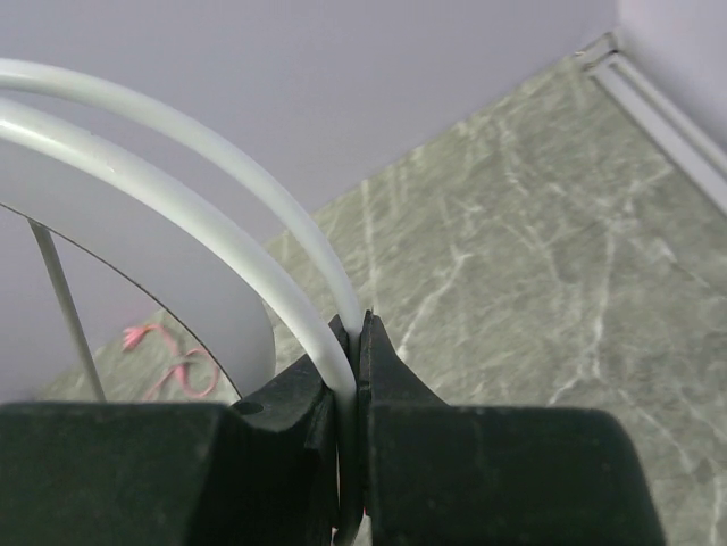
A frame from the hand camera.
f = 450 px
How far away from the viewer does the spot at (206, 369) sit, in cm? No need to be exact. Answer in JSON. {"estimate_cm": 69}
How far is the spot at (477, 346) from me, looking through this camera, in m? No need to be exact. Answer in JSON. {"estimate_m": 0.52}
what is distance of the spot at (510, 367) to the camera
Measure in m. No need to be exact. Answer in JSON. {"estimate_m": 0.49}
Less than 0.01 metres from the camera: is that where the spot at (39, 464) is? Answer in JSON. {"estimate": false}
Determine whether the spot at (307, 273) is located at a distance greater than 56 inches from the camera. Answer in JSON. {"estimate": false}
